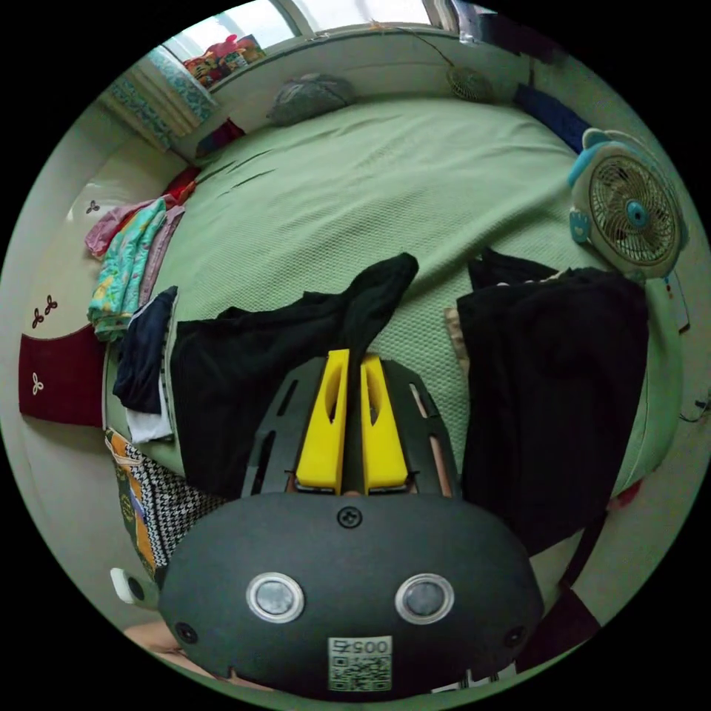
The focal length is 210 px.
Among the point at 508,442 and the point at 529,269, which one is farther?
the point at 529,269

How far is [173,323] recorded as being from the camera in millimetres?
413

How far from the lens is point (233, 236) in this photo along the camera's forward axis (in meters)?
0.41

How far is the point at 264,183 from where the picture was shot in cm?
44.3

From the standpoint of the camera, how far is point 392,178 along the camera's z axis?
0.33 meters

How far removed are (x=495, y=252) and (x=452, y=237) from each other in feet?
0.24

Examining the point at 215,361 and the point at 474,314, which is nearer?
the point at 474,314

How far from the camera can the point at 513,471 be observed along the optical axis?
0.479 feet

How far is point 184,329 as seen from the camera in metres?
0.37

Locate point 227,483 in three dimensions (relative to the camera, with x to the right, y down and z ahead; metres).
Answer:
(-0.260, 0.247, 0.319)

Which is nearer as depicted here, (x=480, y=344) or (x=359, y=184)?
(x=480, y=344)

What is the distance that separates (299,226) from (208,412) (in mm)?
414

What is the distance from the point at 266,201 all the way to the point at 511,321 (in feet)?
1.92

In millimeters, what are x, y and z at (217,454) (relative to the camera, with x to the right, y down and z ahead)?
(-278, 187, 330)

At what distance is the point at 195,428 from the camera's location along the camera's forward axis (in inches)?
13.64

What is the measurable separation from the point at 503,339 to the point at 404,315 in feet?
0.47

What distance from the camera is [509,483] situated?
0.476 ft

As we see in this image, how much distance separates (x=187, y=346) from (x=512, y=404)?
56.0cm

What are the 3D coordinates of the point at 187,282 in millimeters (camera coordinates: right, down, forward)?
(-464, -210, 430)

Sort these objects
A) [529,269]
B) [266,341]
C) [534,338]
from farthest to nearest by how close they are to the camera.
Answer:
[266,341], [529,269], [534,338]

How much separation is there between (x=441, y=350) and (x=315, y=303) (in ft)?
0.67

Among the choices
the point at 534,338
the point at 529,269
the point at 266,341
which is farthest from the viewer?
the point at 266,341

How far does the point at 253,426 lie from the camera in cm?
30.9
